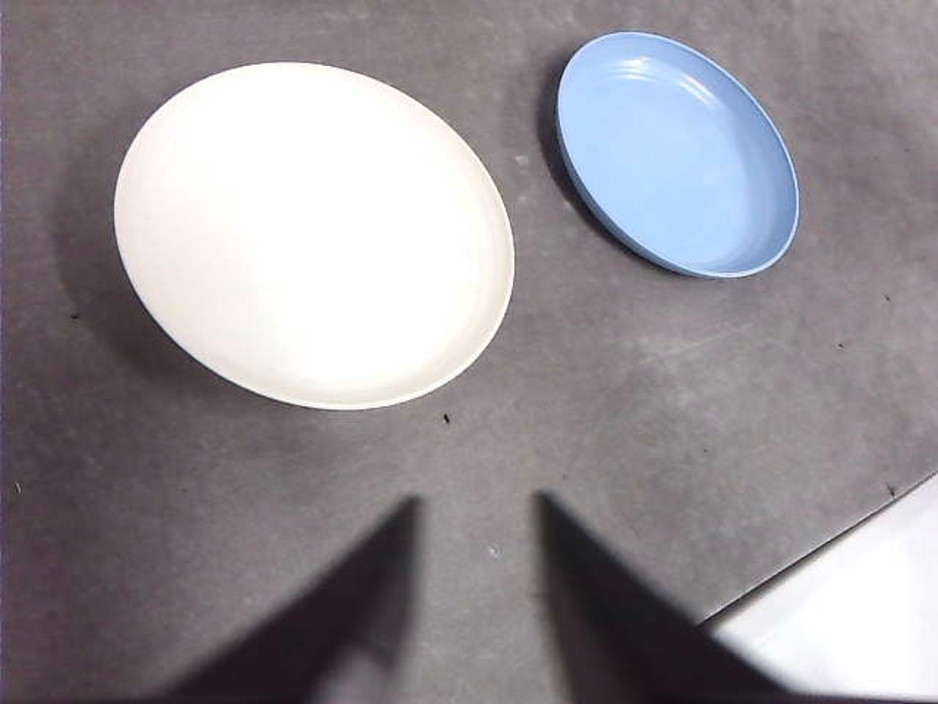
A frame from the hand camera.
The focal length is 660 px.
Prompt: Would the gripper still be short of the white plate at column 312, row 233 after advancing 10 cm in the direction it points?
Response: yes

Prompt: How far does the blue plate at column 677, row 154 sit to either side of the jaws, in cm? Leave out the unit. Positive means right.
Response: 14.5

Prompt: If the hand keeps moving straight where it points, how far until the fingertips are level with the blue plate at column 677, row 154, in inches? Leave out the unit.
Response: 16.2

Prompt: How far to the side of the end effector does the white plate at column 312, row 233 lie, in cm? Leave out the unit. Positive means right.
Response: -9.2

